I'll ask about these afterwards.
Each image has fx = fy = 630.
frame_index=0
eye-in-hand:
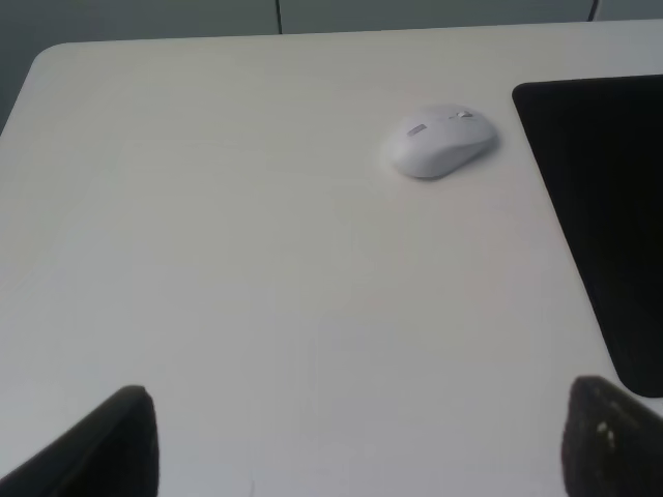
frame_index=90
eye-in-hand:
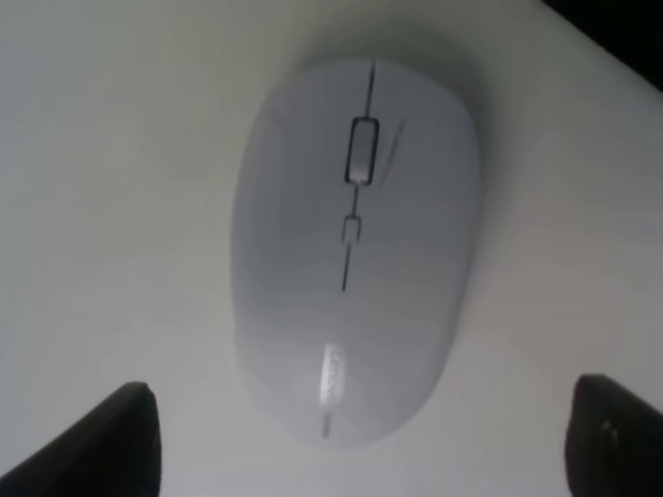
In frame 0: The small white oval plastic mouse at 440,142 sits 52.7 centimetres from the camera.
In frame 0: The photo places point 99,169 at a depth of 53.5 centimetres.
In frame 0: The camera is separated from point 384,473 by 38.0 centimetres.
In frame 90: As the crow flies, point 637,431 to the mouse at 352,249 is 7.4 centimetres.
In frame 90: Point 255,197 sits 15.8 centimetres from the camera.
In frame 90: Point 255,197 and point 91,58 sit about 6.3 centimetres from each other.
